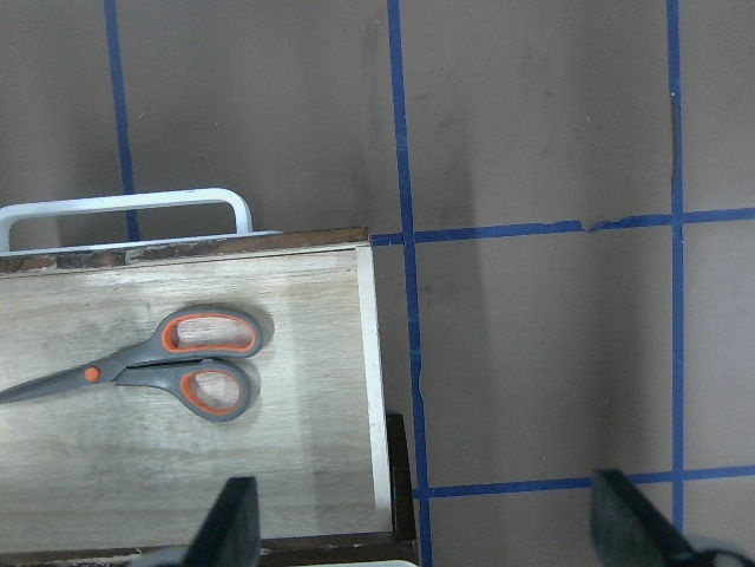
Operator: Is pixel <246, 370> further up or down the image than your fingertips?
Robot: Pixel <246, 370> is further up in the image.
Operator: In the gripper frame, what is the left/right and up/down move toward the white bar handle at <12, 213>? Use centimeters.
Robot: The sideways and vertical offset from the gripper's axis to the white bar handle at <12, 213> is 24.5 centimeters to the left and 8.4 centimeters up.
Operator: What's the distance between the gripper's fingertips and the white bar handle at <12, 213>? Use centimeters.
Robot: Around 32.1 centimeters to the white bar handle at <12, 213>.
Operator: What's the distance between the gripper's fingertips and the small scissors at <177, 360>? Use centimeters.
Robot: Around 26.1 centimeters to the small scissors at <177, 360>.
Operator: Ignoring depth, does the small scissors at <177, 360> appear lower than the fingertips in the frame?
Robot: No.
